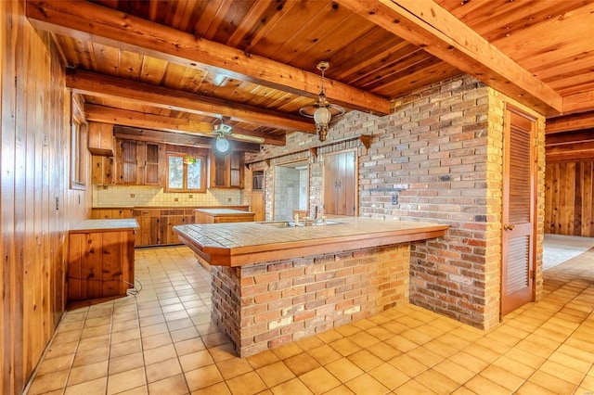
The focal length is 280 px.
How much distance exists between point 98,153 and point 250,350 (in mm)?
5084

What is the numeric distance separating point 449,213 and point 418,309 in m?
1.13

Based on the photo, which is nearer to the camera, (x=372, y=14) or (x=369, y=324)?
(x=372, y=14)

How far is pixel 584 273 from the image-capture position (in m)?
4.55

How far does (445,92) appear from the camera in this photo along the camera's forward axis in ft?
9.61

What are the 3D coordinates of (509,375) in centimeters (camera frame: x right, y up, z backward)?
(149, -125, -194)

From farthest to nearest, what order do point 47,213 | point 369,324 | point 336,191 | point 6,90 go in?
point 336,191 > point 369,324 > point 47,213 > point 6,90

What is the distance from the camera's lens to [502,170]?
9.09ft

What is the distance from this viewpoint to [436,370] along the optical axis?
199cm

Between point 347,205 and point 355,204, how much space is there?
209 mm

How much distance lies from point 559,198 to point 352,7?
35.8 feet

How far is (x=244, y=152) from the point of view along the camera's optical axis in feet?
25.1

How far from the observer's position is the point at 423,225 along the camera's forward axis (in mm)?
2906

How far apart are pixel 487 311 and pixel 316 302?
5.47 feet

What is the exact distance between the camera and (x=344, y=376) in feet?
6.27

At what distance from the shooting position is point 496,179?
2.71 metres

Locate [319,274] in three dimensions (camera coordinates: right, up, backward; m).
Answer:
(0.21, -0.71, -2.54)

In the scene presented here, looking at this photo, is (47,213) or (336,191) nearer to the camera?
(47,213)

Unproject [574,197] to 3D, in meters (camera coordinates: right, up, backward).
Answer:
(8.50, 0.01, -8.45)

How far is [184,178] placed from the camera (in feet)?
23.2

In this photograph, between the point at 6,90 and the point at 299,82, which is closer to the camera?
the point at 6,90

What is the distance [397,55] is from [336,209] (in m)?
2.54

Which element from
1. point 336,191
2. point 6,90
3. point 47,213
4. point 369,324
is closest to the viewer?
point 6,90
